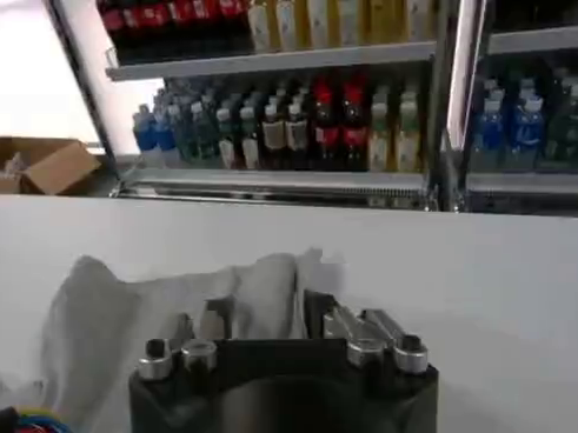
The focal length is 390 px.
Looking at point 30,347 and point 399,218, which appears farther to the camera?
point 399,218

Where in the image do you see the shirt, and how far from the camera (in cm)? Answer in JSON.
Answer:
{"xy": [115, 318], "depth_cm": 22.5}

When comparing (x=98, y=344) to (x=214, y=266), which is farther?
(x=214, y=266)

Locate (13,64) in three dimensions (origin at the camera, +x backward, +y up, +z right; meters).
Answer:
(-1.976, 0.815, -1.472)

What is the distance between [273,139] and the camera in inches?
43.32

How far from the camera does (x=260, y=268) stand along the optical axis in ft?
0.803

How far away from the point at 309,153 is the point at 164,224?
839 millimetres

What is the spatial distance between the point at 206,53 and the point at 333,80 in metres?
0.353

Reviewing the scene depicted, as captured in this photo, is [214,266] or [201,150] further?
[201,150]

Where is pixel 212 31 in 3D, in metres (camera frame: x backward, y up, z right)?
(-1.009, 0.483, -0.201)

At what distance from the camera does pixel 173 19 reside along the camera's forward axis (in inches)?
39.35

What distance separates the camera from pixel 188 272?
26.5cm

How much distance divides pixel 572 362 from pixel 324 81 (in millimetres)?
1000

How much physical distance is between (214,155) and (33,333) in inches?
39.09

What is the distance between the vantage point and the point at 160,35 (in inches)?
41.12

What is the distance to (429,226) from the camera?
0.278 m

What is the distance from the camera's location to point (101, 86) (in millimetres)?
1876

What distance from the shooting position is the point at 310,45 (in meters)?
0.964
